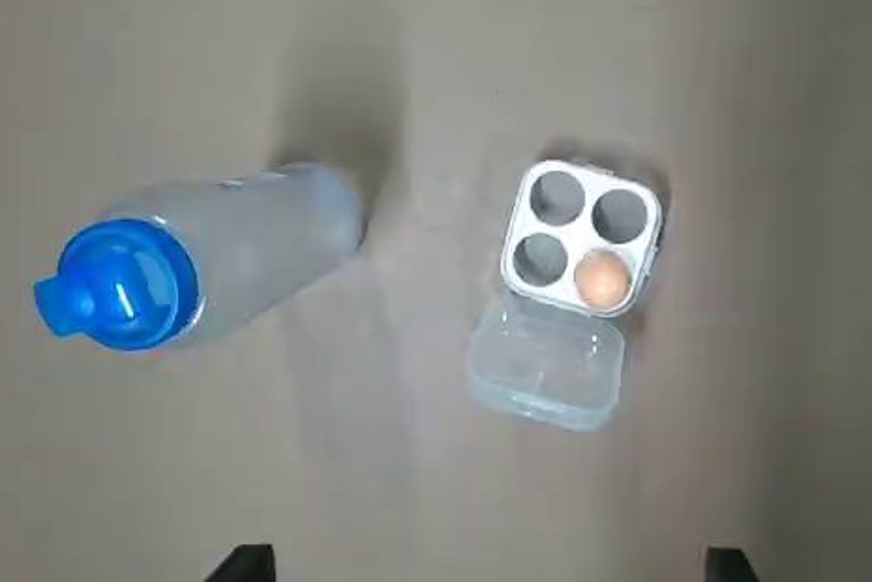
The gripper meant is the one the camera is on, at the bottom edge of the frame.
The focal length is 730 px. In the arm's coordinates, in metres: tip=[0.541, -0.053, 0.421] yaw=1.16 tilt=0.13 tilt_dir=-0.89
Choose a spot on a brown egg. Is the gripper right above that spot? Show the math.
Brown egg: at (602, 278)
Going straight down, the gripper lands at: (563, 260)
Gap right in the picture ≈ 0.028 m
Gap up in the picture ≈ -0.007 m
Picture right, in the arm's axes = (cos(yaw), sin(yaw)) = (cos(1.16), sin(1.16)) = (0.399, 0.917)
Picture up, in the arm's axes = (-sin(yaw), cos(yaw)) = (-0.917, 0.399)
Move = gap right × picture right + gap up × picture up = 0.028 × (0.399, 0.917) + (-0.007) × (-0.917, 0.399) = (0.018, 0.023) m
Target = tip + move = (0.541, -0.053) + (0.018, 0.023) = (0.559, -0.030) m
Distance to move = √(0.018² + 0.023²) = 0.029 m
Lined up (within 0.02 m)? 0.029 ≥ 0.02, so no
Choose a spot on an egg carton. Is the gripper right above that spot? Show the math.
Egg carton: at (574, 209)
Going straight down, the gripper lands at: (563, 260)
Gap right in the picture ≈ 0.007 m
Gap up in the picture ≈ 0.038 m
Picture right, in the arm's axes = (cos(yaw), sin(yaw)) = (cos(1.16), sin(1.16)) = (0.399, 0.917)
Picture up, in the arm's axes = (-sin(yaw), cos(yaw)) = (-0.917, 0.399)
Move = gap right × picture right + gap up × picture up = 0.007 × (0.399, 0.917) + 0.038 × (-0.917, 0.399) = (-0.032, 0.022) m
Target = tip + move = (0.541, -0.053) + (-0.032, 0.022) = (0.509, -0.031) m
Distance to move = √((-0.032)² + 0.022²) = 0.039 m
Lined up (within 0.02 m)? 0.039 ≥ 0.02, so no
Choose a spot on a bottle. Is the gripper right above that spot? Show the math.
Bottle: at (179, 263)
Going straight down, the gripper lands at: (563, 260)
Gap right in the picture ≈ -0.175 m
Gap up in the picture ≈ 0.032 m
Picture right, in the arm's axes = (cos(yaw), sin(yaw)) = (cos(1.16), sin(1.16)) = (0.399, 0.917)
Picture up, in the arm's axes = (-sin(yaw), cos(yaw)) = (-0.917, 0.399)
Move = gap right × picture right + gap up × picture up = -0.175 × (0.399, 0.917) + 0.032 × (-0.917, 0.399) = (-0.099, -0.148) m
Target = tip + move = (0.541, -0.053) + (-0.099, -0.148) = (0.442, -0.201) m
Distance to move = √((-0.099)² + (-0.148)²) = 0.178 m
Lined up (within 0.02 m)? 0.178 ≥ 0.02, so no
